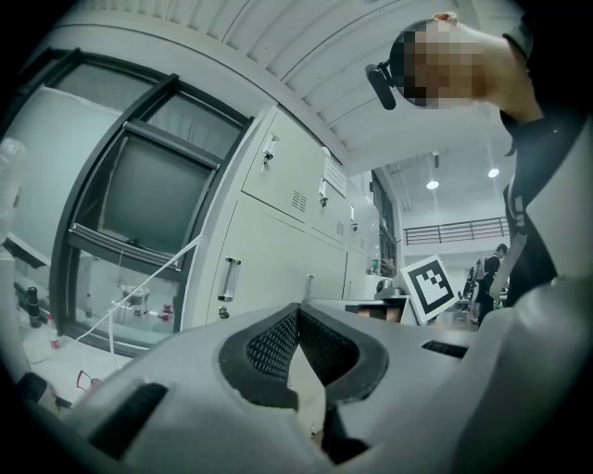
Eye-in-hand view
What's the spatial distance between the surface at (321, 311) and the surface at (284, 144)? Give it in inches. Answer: Around 22.3 inches.
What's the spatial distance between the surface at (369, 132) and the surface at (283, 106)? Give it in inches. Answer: Around 41.3 inches.
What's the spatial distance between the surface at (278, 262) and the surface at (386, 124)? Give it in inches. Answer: Around 74.7 inches.
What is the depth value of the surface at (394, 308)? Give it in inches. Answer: About 4.8 inches.
